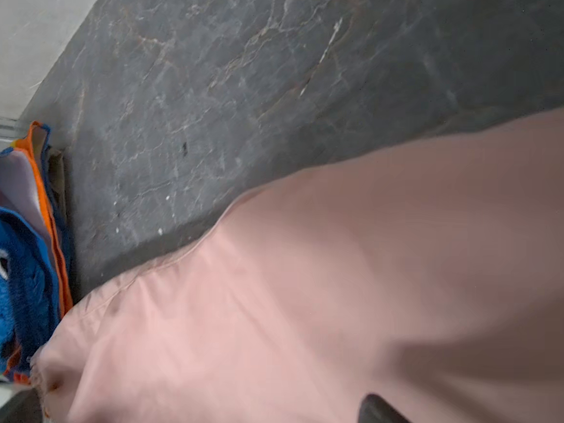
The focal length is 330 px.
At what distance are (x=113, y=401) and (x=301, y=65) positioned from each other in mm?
248

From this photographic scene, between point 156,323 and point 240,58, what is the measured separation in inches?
6.25

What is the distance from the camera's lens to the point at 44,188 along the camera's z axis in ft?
1.039

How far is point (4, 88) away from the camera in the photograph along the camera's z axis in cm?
43.9

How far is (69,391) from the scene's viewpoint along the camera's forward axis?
9.72 inches

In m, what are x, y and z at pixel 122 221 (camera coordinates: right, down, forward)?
(-0.146, 0.009, 0.275)

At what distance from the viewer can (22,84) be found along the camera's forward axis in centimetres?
42.1

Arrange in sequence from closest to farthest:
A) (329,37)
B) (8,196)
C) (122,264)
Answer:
(329,37), (122,264), (8,196)

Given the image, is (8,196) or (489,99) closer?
(489,99)

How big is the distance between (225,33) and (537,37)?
0.466 ft

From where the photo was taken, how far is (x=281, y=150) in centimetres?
17.6

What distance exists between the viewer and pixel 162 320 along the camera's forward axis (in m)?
0.190

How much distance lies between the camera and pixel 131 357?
0.681 feet

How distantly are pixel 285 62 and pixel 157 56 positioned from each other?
0.403 feet

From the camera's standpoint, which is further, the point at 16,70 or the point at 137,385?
the point at 16,70

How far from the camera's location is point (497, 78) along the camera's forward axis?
12.8 centimetres

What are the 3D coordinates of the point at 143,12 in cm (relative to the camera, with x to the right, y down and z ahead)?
(-11.2, -15.1, 24.9)

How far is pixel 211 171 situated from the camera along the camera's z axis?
20.6 centimetres

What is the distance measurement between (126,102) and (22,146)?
0.167 meters

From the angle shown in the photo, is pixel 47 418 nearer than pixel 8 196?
Yes

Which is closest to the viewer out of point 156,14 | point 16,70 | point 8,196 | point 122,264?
point 156,14

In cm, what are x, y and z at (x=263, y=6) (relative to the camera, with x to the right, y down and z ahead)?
(-1.1, -10.3, 18.1)
